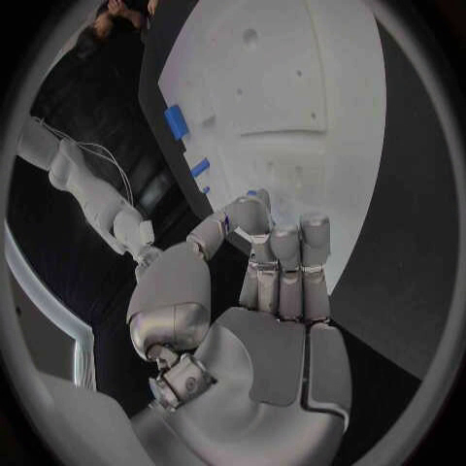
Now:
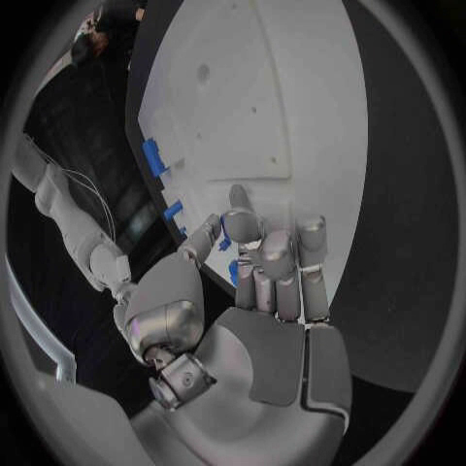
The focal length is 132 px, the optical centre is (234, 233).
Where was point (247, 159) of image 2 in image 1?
[287, 113]
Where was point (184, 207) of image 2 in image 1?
[211, 165]
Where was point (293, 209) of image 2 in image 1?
[326, 160]
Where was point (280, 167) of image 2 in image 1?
[318, 121]
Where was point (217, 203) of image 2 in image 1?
[250, 157]
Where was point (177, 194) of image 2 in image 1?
[203, 153]
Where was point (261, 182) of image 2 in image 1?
[298, 135]
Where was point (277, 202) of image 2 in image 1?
[313, 153]
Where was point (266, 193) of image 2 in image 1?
[302, 145]
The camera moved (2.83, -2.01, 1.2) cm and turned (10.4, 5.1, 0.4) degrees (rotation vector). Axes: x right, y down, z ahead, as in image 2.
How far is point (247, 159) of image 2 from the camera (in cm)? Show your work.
In image 1: (287, 113)
Lens distortion: too large to triangulate
Depth: about 10.1 cm
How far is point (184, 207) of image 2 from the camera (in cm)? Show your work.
In image 1: (211, 165)
Lens distortion: too large to triangulate
Depth: about 24.4 cm
